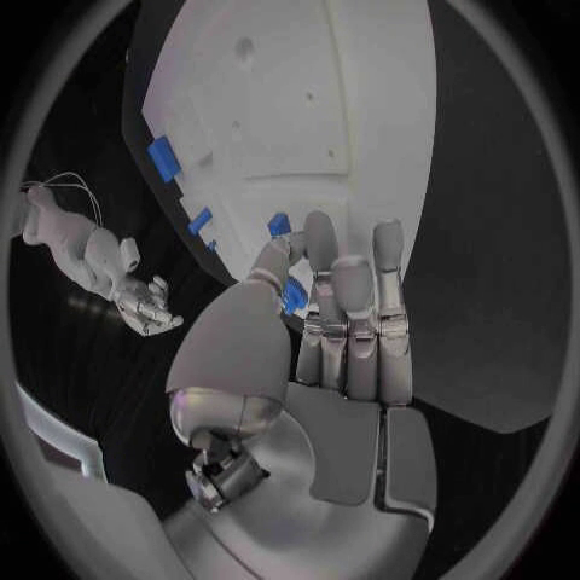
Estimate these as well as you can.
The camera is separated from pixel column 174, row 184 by twenty-eight centimetres.
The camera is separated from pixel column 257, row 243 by twenty-two centimetres.
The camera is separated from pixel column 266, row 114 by nine centimetres.
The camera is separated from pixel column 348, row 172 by nine centimetres.
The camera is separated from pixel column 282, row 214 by fourteen centimetres.
